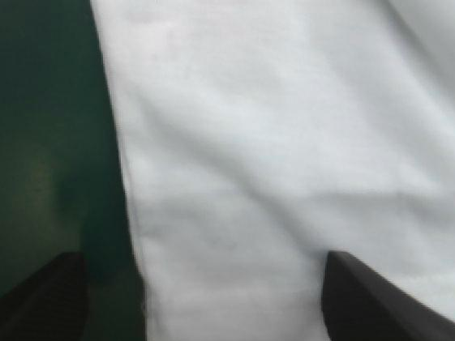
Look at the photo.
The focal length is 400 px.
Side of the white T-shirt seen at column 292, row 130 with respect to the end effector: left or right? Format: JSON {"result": "right"}
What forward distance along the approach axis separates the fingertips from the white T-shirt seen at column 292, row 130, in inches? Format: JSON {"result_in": 0.6}
